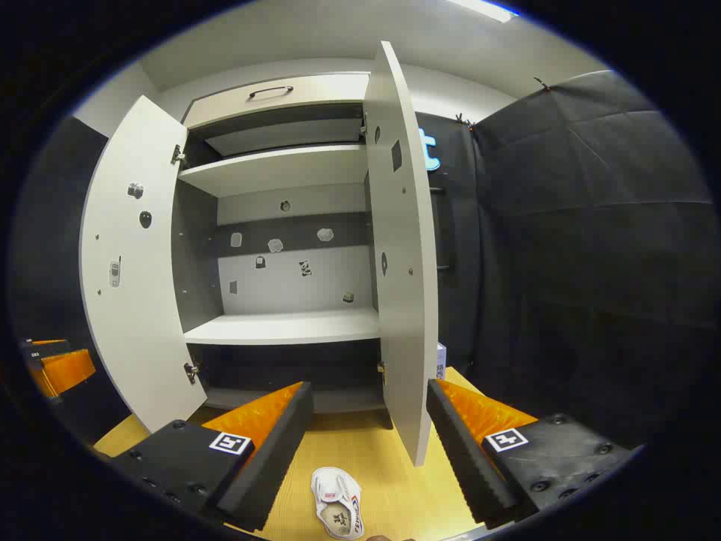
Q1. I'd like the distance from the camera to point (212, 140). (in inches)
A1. about 20.8 in

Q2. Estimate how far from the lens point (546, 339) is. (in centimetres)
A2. about 63.2 cm

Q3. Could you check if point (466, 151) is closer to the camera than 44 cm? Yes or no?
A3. no

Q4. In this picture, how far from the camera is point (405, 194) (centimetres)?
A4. about 23.0 cm

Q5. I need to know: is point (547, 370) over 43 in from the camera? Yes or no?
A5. no

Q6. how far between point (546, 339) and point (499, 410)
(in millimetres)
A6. about 837 mm

